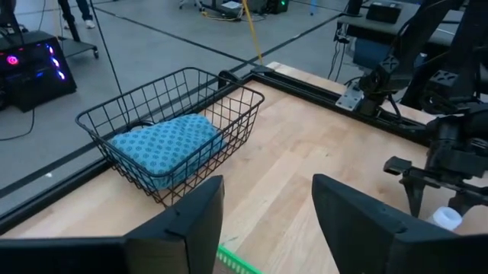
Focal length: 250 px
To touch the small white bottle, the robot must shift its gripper 0.32 meters right, 0.20 meters down and 0.24 meters forward.
